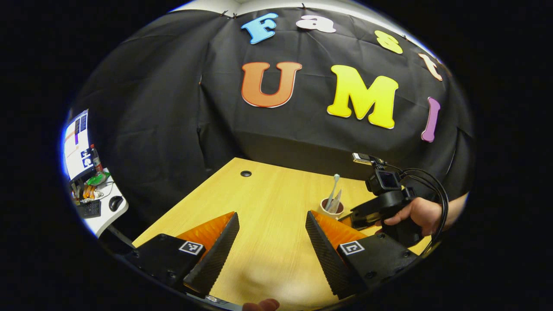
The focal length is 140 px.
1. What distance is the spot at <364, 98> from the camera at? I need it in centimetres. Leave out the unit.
47.0
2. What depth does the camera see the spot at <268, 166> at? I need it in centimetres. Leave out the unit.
71.6
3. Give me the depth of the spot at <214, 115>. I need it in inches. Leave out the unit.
25.3
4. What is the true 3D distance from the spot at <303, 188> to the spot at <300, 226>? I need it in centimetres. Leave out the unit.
22.3
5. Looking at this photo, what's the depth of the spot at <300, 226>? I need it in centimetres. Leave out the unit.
38.5
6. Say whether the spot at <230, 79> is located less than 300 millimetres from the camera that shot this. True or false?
false
